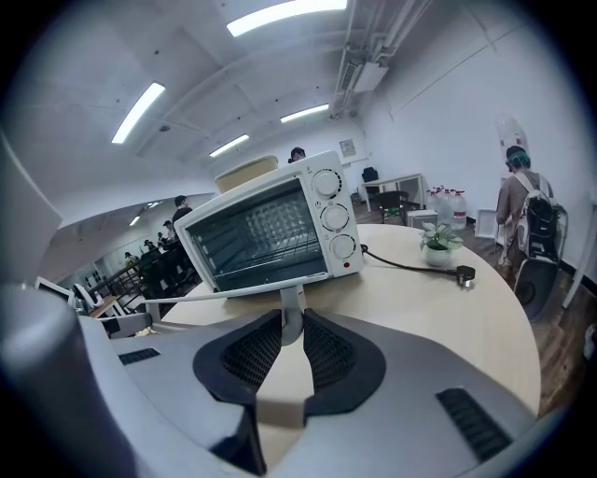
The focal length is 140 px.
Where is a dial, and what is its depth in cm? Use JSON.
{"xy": [342, 245], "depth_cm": 26.7}
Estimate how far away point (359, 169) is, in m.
3.997
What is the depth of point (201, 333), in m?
0.062
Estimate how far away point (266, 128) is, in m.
3.504
